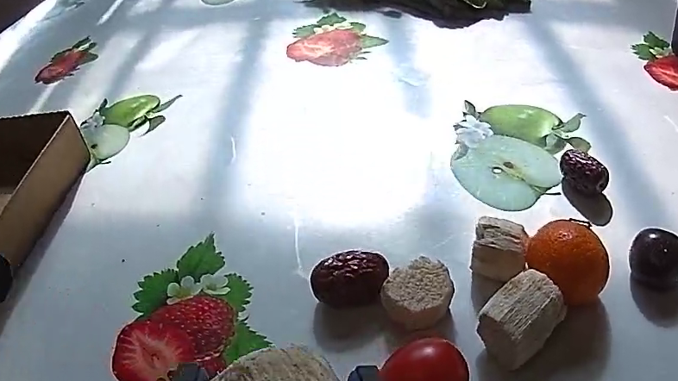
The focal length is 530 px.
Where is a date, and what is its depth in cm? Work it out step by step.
Location: (350, 277)
Endpoints: (310, 279), (386, 279)
Apparent size = 386 - 310 = 76 px
Physical size: about 3.1 cm
Depth = focal length * physical size / apparent size = 530 * 3.1 / 76 = 21.6 cm
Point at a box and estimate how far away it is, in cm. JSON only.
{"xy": [40, 163], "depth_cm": 28.5}
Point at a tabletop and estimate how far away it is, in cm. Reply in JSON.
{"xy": [280, 127], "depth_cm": 31.1}
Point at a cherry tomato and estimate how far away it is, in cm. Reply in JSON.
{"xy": [425, 378], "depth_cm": 16.4}
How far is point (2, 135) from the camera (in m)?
0.341
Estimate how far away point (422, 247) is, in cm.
22.8
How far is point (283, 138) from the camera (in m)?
0.302
